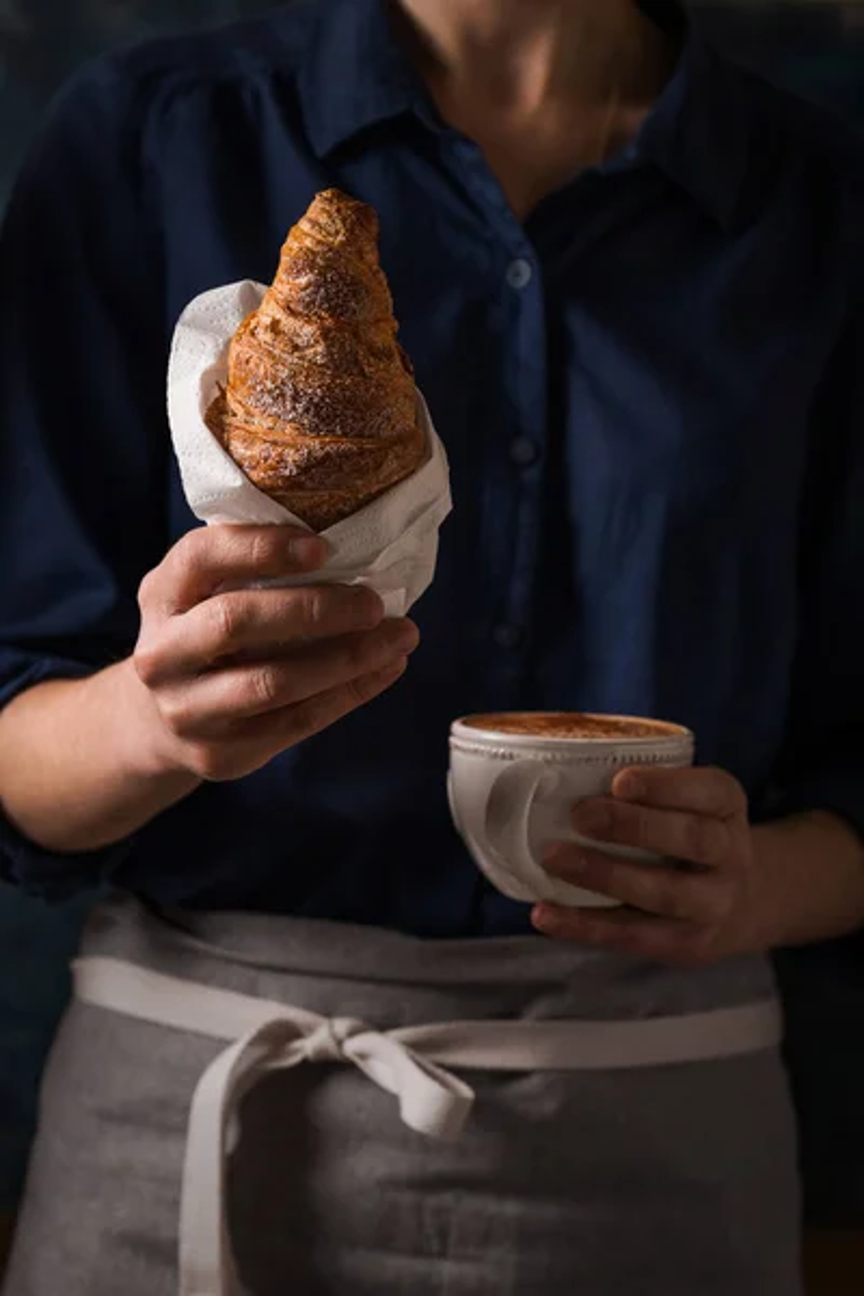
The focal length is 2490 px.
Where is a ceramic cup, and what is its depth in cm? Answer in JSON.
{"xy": [545, 789], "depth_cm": 101.1}
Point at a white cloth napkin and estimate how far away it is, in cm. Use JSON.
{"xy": [230, 493], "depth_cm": 89.9}
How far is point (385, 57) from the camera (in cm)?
117.7
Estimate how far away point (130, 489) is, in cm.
115.4
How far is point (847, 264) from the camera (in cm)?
124.8
